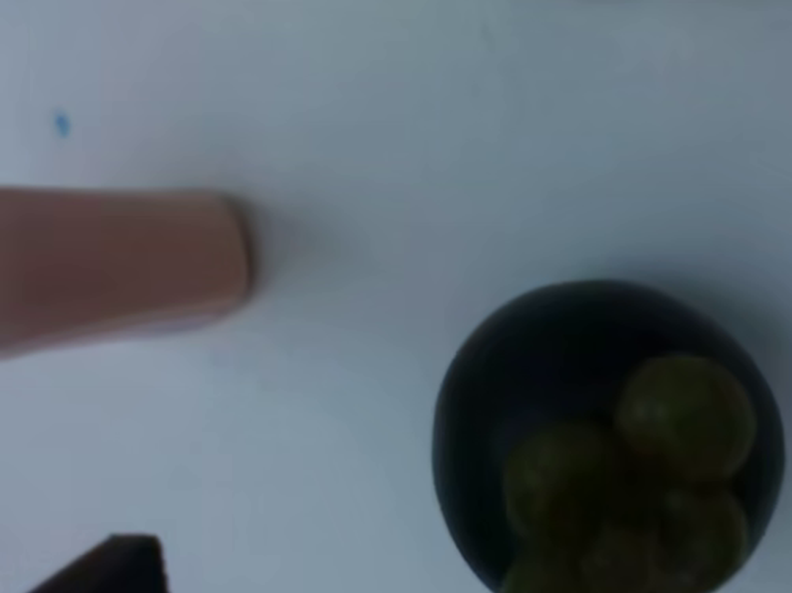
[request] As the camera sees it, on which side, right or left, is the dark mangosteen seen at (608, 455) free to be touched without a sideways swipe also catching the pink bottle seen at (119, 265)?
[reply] right
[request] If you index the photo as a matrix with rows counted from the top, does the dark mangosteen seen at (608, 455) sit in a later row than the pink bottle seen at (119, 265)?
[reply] yes
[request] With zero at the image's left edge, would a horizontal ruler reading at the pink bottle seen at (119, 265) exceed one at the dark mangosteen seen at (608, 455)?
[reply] no
